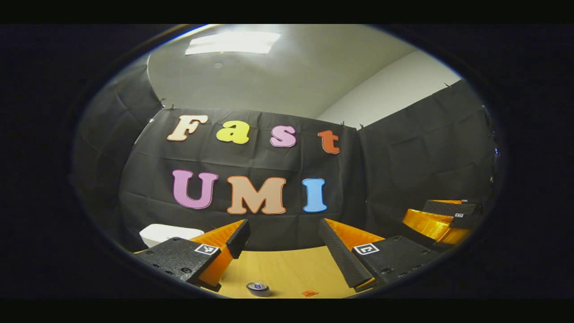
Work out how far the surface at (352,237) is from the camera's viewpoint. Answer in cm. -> 9.4 centimetres
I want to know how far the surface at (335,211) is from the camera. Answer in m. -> 0.811 metres
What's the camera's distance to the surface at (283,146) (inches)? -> 38.0 inches
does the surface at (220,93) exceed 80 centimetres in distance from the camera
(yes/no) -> yes
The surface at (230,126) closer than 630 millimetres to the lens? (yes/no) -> no
